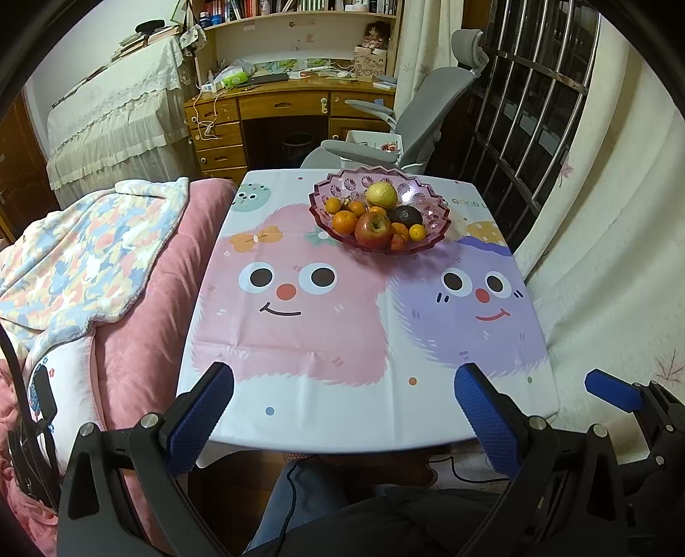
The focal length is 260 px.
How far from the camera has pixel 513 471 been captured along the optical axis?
0.180ft

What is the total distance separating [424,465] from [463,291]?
2.508 ft

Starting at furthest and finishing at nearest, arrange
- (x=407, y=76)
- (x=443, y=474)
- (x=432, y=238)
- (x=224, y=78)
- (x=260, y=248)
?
(x=224, y=78) > (x=407, y=76) > (x=443, y=474) > (x=260, y=248) > (x=432, y=238)

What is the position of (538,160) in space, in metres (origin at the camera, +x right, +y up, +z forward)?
(0.560, 0.371, 0.523)

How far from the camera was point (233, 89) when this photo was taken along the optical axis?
3.471 feet

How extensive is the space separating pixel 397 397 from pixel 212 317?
0.33 metres

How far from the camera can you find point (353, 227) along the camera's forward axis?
45.9 centimetres

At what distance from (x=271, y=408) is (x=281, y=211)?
16.20 inches

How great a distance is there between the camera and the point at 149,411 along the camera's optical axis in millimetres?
441

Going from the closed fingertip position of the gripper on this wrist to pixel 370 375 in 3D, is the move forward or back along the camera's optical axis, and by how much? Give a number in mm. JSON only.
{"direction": "forward", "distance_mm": 243}

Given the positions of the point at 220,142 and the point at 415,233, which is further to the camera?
the point at 220,142

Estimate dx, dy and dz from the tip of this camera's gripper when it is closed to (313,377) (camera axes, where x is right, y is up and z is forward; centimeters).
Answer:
(-4.1, -9.1, 23.8)

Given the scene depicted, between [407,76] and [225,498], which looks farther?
[407,76]

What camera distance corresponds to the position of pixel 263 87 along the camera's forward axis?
1.05m

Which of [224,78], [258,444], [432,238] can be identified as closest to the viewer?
[258,444]

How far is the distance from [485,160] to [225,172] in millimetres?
1447

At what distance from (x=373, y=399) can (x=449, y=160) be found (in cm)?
115.1

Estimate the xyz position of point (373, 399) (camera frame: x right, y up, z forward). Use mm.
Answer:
(45, -155, 353)

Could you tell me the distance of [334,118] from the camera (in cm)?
118.7

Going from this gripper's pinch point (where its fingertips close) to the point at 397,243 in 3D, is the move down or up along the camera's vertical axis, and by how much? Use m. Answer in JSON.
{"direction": "up", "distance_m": 0.115}

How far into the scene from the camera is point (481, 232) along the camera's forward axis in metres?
0.56

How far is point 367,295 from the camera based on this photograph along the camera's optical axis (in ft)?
1.47

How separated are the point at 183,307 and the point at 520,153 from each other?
109.4 cm

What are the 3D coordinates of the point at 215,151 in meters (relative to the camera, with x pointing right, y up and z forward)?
(-0.753, 0.836, 1.290)

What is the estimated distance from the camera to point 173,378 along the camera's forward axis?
539mm

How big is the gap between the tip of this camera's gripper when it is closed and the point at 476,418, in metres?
0.07

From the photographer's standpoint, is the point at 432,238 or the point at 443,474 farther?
the point at 443,474
